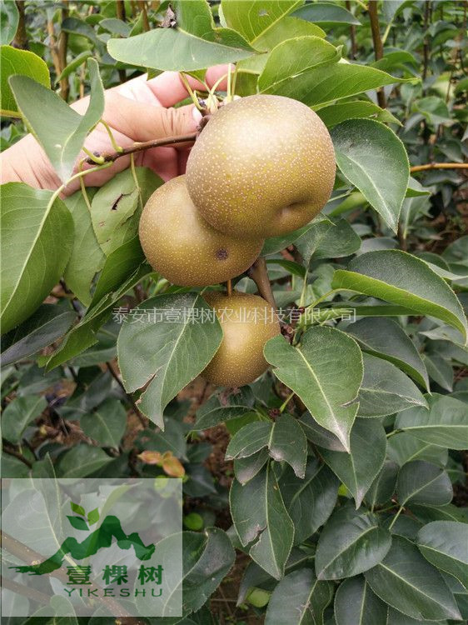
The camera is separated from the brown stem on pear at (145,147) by 479 mm.
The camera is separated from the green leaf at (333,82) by 463 mm.
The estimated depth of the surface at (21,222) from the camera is 464 mm.
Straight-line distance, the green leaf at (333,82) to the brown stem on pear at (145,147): 120 mm.
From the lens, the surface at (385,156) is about 468 mm away.
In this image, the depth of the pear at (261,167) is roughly 416 mm.
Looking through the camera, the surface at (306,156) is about 421 mm away.
